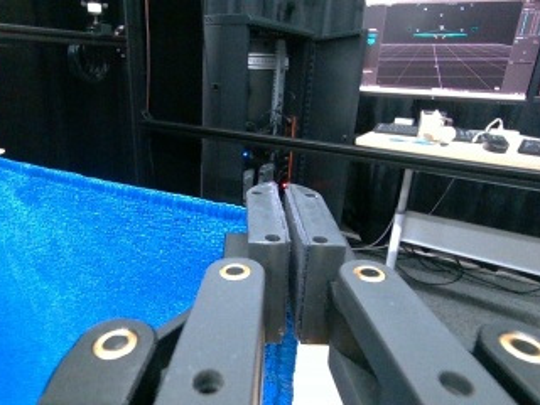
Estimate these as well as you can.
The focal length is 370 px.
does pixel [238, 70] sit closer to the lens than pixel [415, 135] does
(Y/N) N
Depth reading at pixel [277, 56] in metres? about 1.95 metres
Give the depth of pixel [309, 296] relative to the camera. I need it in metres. about 0.08 metres
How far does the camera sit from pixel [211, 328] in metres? about 0.06 metres
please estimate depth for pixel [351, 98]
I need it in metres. about 1.48 metres
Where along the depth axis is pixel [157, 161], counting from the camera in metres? about 1.60 metres
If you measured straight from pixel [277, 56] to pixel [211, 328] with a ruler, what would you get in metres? about 2.06 metres
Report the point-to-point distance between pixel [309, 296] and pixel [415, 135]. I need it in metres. about 1.32 metres
